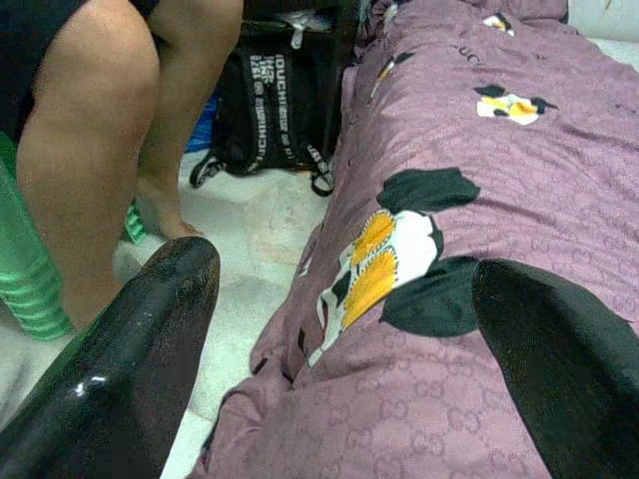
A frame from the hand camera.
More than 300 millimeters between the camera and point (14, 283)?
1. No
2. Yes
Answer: 2. Yes
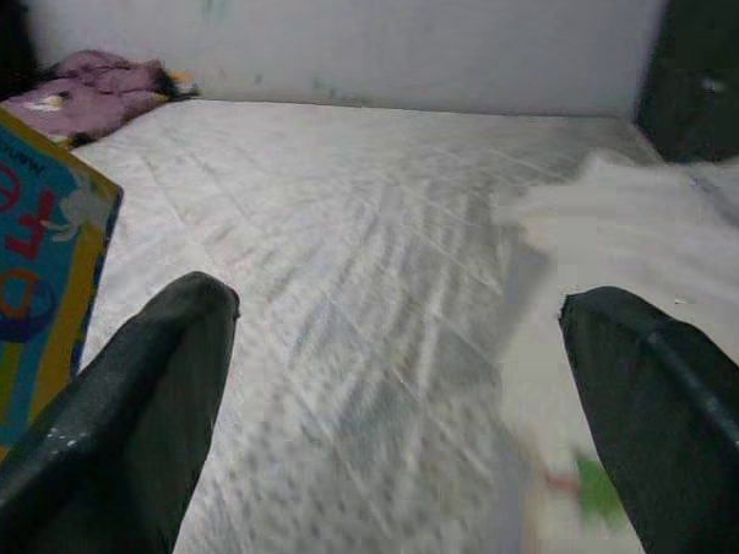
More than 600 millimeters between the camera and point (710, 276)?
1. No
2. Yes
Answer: 1. No
